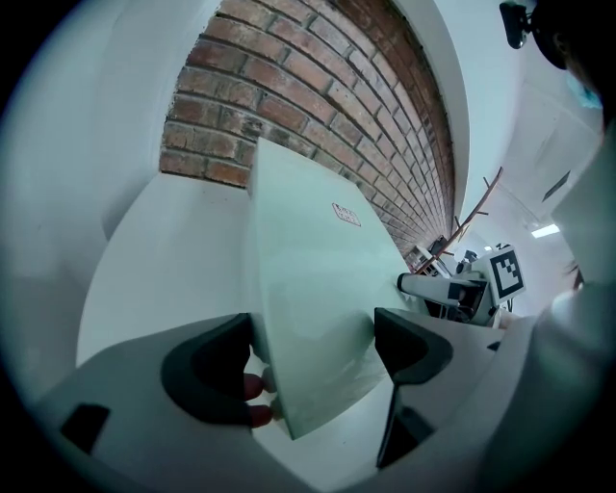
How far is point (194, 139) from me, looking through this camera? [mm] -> The camera is 211 mm from point (194, 139).
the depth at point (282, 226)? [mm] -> Close to 104 mm.
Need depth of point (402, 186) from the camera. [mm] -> It's 619 mm away.
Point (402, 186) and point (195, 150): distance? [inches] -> Estimated: 31.7 in.
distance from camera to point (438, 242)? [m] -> Approximately 2.156 m.
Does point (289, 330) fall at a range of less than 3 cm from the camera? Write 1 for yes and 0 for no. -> 0
